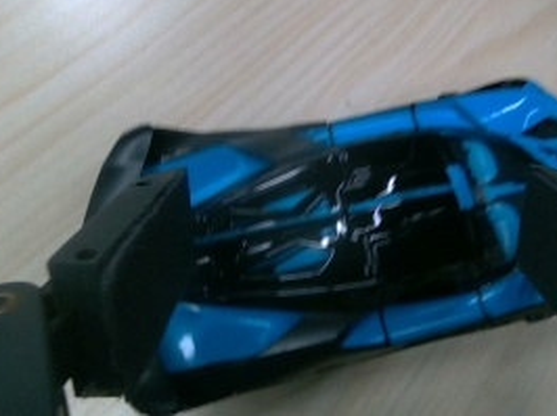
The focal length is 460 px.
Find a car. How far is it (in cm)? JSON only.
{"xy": [357, 212], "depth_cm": 10.8}
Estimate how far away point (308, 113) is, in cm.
15.8
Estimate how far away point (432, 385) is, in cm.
12.3
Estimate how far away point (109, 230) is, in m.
0.069
